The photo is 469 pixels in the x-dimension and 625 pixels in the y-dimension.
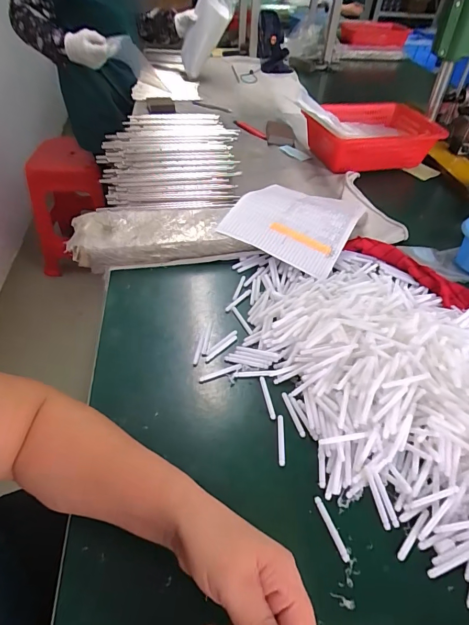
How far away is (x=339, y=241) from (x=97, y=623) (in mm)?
582

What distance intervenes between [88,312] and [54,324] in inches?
6.17

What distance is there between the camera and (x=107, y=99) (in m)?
1.141

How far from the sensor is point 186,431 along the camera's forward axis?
42.3cm

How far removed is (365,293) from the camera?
0.558 metres

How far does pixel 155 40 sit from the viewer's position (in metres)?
1.226

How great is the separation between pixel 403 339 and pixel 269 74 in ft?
4.202

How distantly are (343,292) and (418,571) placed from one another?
34.9 centimetres

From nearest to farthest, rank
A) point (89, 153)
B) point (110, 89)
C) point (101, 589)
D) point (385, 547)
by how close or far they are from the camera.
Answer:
point (101, 589) < point (385, 547) < point (110, 89) < point (89, 153)

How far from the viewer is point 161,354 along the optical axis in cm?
49.7

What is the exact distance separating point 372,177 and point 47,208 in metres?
1.189

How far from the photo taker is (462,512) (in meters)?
0.371

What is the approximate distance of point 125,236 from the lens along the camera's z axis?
59.6cm

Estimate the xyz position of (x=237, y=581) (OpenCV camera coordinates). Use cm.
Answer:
(0.2, 17.6, 24.3)

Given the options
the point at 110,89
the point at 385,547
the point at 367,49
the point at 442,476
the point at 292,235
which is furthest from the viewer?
the point at 367,49

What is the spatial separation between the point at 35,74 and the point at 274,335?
1.246 metres

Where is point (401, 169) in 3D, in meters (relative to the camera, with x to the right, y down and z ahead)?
(0.413, -0.354, 0.920)

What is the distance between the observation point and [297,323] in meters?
0.512

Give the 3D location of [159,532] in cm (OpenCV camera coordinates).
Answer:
(-6.1, 17.8, 30.0)

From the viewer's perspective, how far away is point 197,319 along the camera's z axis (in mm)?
542

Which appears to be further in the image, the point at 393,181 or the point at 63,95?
the point at 63,95

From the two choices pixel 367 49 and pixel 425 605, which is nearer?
pixel 425 605

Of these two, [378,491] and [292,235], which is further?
[292,235]
